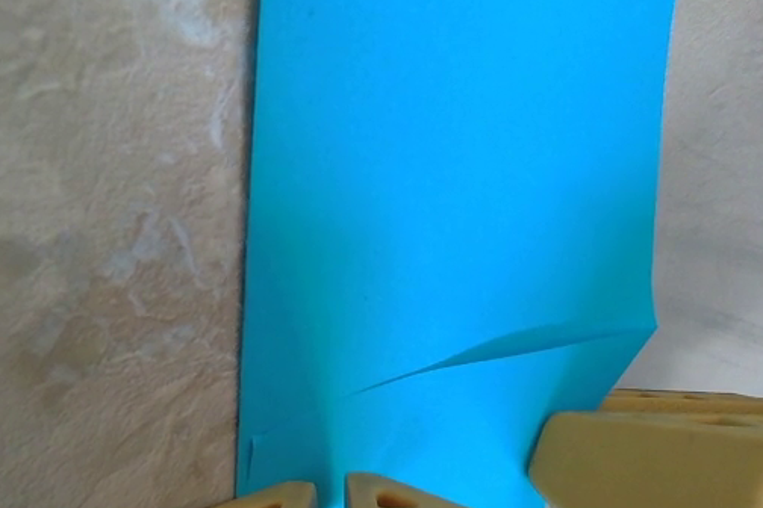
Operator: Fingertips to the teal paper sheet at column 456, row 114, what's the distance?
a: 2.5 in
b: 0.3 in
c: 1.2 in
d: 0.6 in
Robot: a
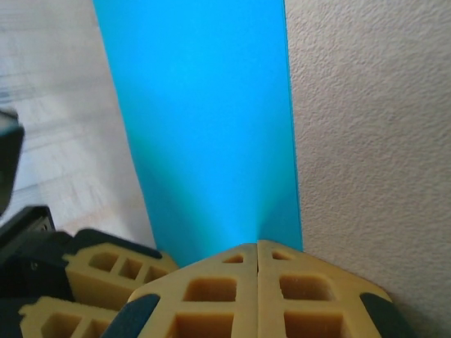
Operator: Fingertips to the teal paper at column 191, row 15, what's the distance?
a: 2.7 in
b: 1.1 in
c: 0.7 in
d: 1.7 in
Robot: a
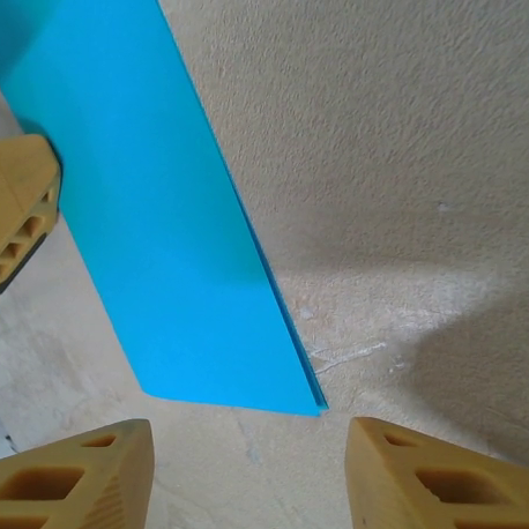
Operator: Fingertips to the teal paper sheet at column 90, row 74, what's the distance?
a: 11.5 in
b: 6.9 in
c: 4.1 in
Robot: c
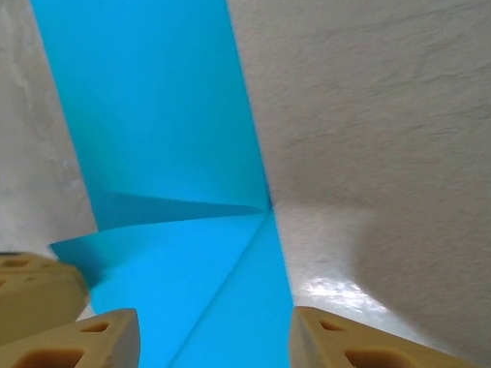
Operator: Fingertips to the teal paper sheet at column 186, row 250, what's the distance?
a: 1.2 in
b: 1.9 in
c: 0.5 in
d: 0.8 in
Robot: b
